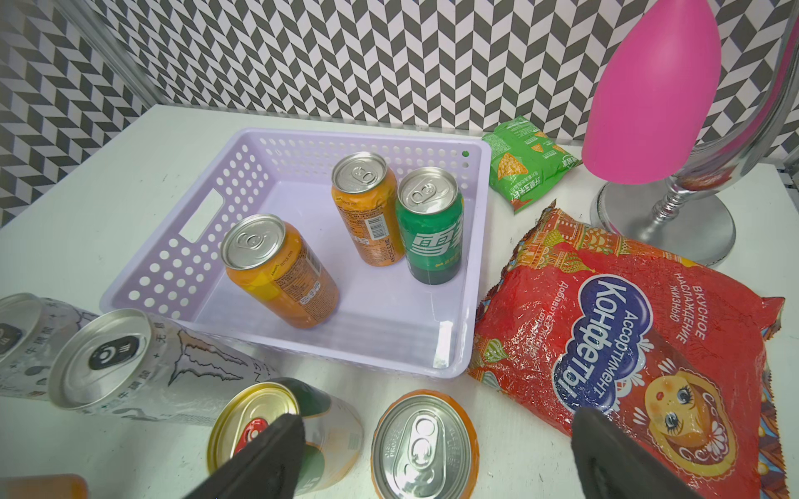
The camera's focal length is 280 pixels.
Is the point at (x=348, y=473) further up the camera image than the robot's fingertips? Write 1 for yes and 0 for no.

0

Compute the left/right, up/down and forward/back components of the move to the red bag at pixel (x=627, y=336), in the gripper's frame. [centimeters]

right 17.7, then down 7.5, then forward 13.0

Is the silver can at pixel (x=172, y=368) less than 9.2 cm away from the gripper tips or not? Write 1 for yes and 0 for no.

0

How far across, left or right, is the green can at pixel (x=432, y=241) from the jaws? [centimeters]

right 0.9

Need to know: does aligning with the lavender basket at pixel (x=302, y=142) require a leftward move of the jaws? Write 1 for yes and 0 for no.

1

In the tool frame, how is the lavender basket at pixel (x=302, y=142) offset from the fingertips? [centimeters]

left 16.0, then up 5.6, then forward 33.0

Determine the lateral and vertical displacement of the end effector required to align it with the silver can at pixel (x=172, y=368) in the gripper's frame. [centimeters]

left 15.6, then down 4.5

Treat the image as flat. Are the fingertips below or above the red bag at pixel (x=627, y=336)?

below

